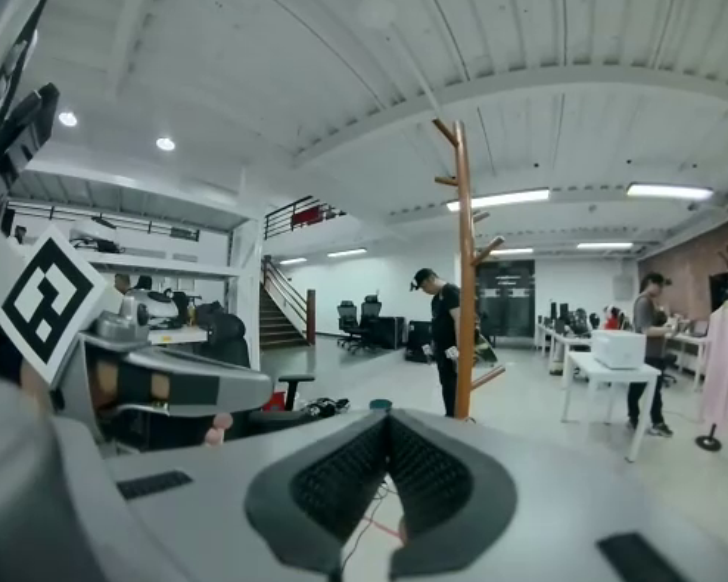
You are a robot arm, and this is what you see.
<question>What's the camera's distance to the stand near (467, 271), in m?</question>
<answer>Maybe 0.441 m.</answer>
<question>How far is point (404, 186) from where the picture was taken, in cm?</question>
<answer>Looks like 280.9 cm.</answer>
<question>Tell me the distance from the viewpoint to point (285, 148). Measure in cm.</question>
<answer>The camera is 210.6 cm from point (285, 148).</answer>
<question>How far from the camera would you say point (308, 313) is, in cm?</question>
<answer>Maybe 476.6 cm.</answer>
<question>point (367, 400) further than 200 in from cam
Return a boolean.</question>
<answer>false</answer>
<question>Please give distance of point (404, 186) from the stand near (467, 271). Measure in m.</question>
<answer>About 2.755 m, straight-line.</answer>
